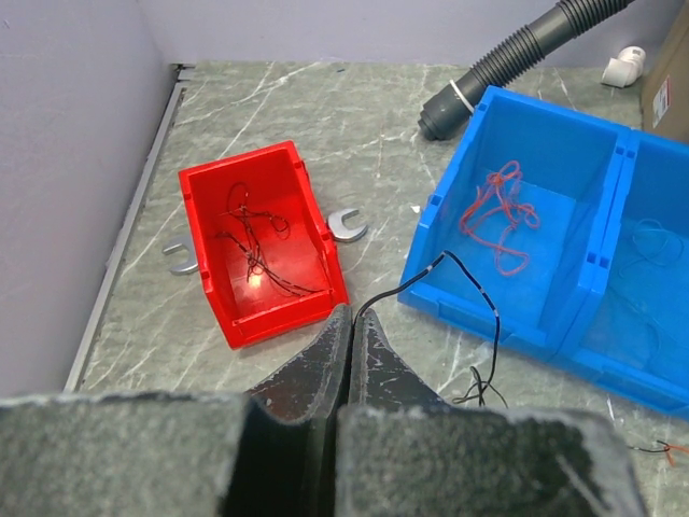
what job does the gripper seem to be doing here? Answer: It looks like it's sorting wires into bins by color.
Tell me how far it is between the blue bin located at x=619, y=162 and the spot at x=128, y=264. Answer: 52.3 cm
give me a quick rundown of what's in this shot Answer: A gripper holds a black wire above a gray marbled floor with a red bin and blue bins containing wires, plus a gray ribbed hose near the wall.
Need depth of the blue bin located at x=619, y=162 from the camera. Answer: 42.6 cm
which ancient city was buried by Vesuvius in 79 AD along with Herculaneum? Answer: Pompeii
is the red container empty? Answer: No, there are dark wires in it.
